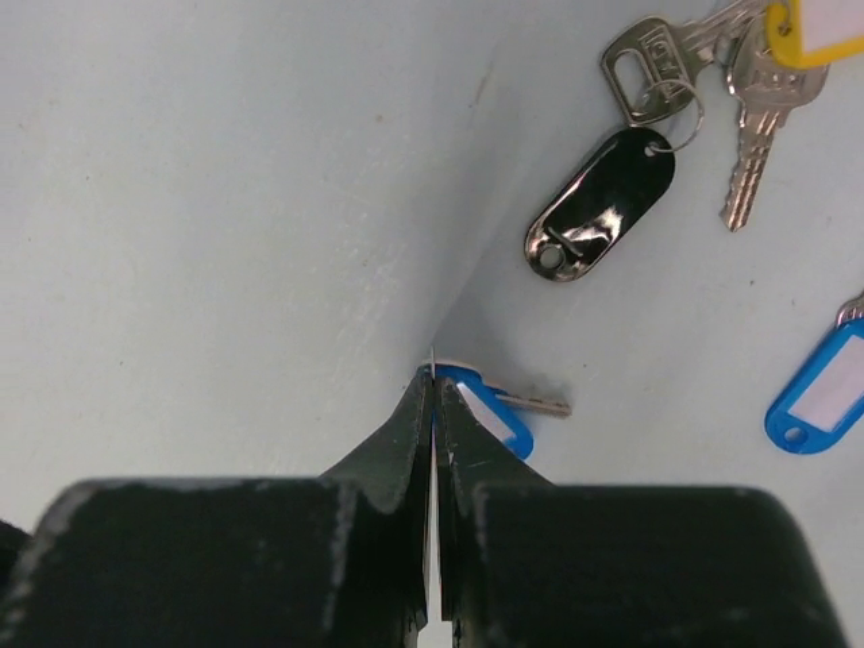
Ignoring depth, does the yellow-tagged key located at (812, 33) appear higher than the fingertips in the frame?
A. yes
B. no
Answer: A. yes
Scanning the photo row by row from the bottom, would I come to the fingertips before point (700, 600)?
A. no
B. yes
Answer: A. no
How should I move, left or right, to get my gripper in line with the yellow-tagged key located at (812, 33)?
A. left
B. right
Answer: B. right
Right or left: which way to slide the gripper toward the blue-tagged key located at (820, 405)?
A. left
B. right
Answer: B. right
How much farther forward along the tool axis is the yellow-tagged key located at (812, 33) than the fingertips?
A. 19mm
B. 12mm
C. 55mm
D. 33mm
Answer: C. 55mm
